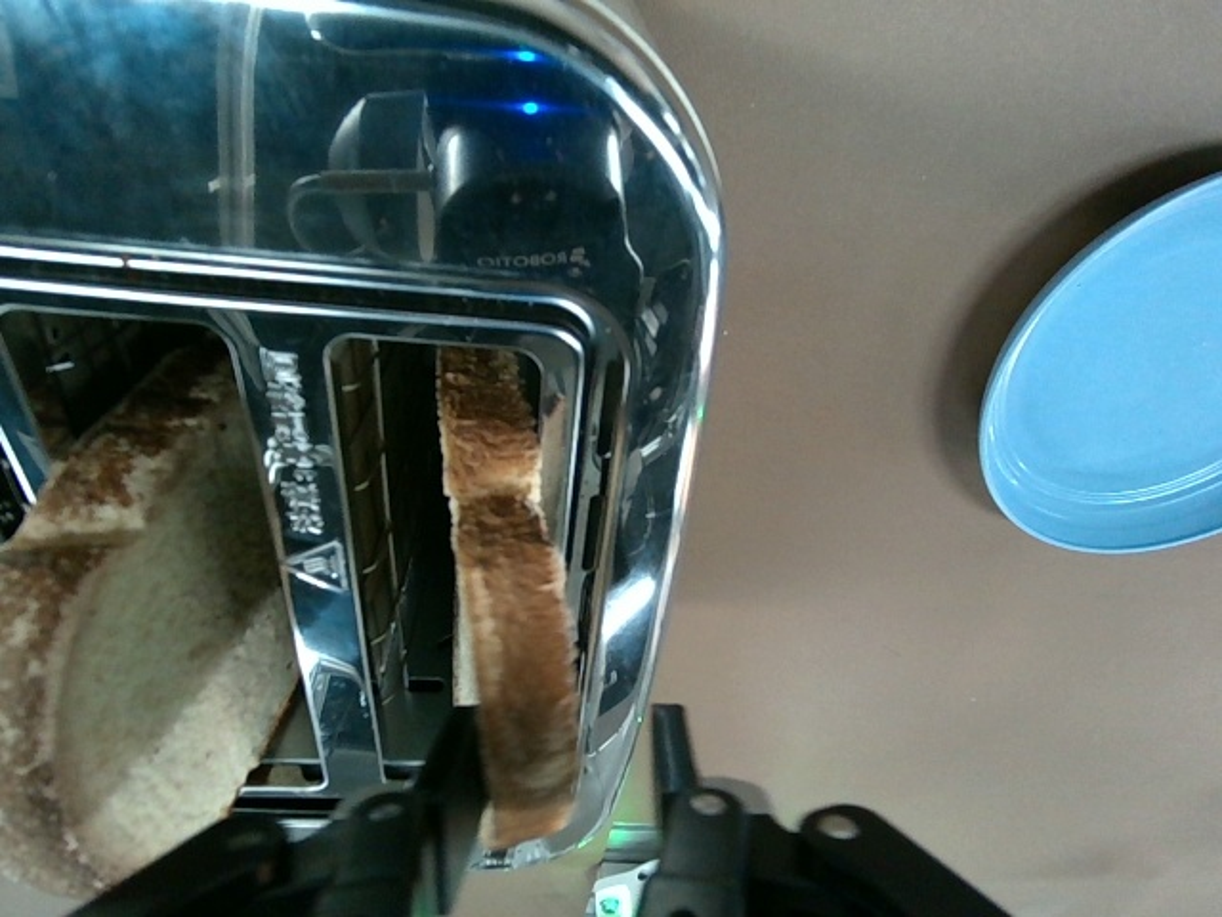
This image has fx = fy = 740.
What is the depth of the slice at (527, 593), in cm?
11.8
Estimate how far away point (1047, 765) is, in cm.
54.6
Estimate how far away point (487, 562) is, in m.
0.117
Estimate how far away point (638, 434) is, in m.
0.138
